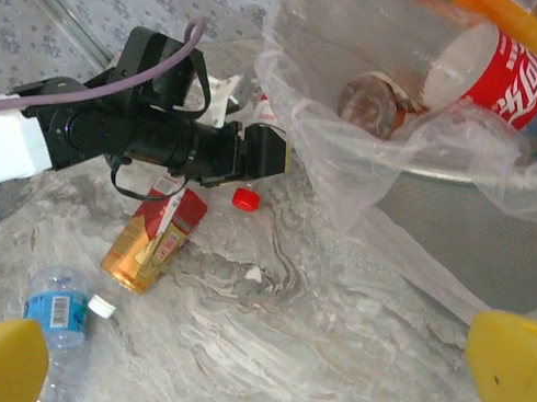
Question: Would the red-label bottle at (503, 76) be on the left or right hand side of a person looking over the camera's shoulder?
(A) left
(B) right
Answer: (B) right

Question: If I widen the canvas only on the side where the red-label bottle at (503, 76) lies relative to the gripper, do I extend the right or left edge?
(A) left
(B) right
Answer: (B) right

